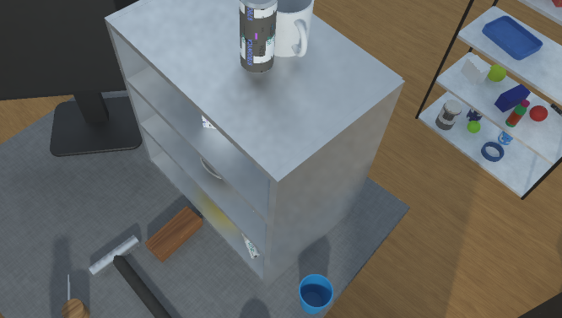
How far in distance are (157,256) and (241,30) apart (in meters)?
0.554

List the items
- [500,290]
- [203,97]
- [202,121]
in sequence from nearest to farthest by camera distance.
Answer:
[203,97], [202,121], [500,290]

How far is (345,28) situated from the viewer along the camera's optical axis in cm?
269.1

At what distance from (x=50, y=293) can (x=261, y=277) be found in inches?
16.98

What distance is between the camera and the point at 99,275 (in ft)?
3.258

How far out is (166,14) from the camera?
2.653 ft

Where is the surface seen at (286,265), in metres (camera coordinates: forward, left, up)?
(1.004, -0.011, -0.222)

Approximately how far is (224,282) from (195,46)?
0.502 meters

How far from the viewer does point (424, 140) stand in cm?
228.9

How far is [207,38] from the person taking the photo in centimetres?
78.3

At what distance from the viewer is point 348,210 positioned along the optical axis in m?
1.096

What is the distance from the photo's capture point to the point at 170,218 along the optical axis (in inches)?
42.51

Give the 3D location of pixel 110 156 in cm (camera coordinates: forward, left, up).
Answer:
(116.0, 41.8, 0.6)

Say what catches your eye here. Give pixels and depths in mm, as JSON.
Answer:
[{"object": "hammer", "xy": [141, 289], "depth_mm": 964}, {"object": "cup", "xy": [315, 293], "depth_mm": 1003}, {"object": "cylinder", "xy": [75, 312], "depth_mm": 911}, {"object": "monitor", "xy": [40, 44], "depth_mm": 956}]

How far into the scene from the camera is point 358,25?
2708 mm

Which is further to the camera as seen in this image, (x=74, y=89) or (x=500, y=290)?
(x=500, y=290)

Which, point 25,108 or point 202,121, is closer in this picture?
point 202,121

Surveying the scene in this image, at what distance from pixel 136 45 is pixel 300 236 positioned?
0.462 metres
